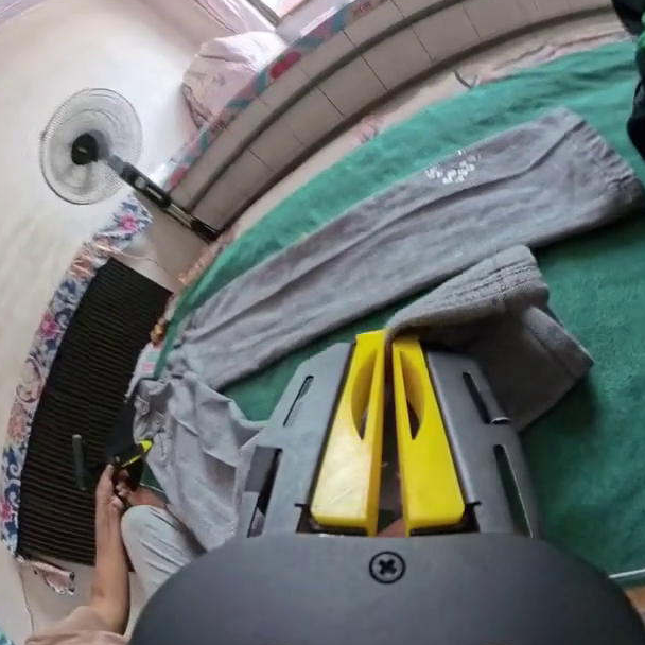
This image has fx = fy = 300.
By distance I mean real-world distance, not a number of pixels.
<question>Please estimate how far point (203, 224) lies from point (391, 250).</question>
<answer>77.9 inches.</answer>
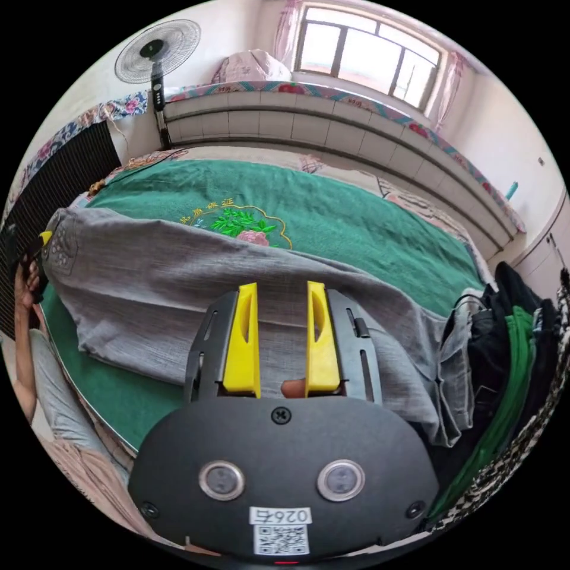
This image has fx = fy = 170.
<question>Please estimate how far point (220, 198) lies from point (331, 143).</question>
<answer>59.5 inches.</answer>
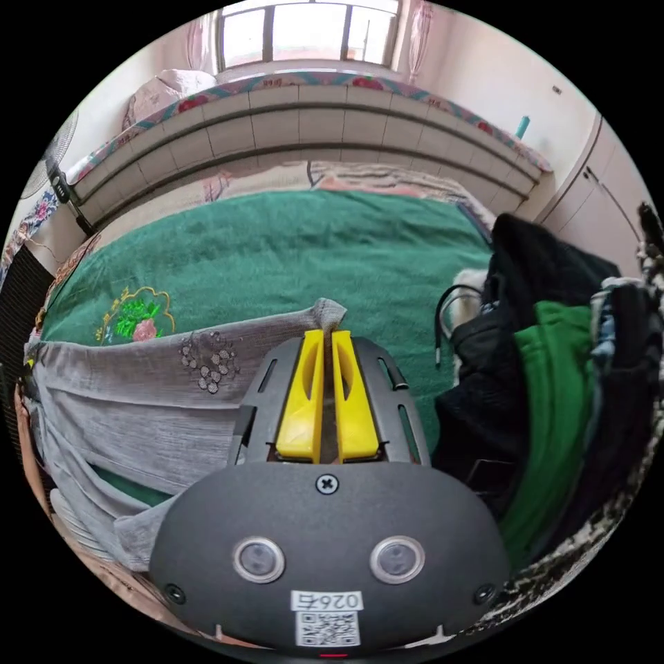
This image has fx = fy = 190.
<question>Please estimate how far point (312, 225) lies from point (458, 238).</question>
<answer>20.5 inches.</answer>
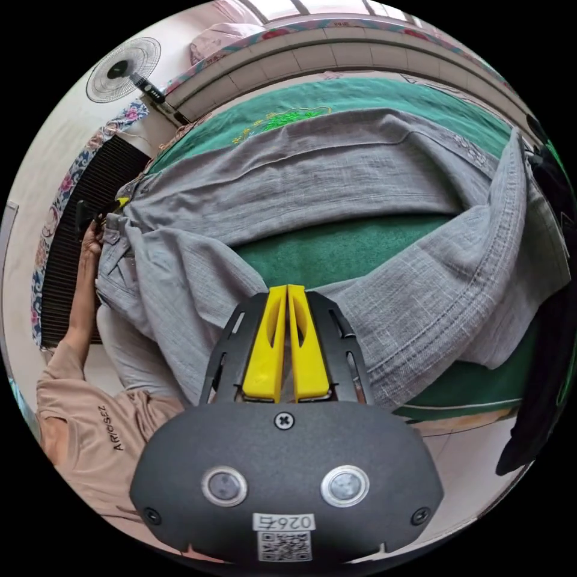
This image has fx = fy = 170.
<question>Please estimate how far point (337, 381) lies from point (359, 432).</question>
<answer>0.9 inches.</answer>
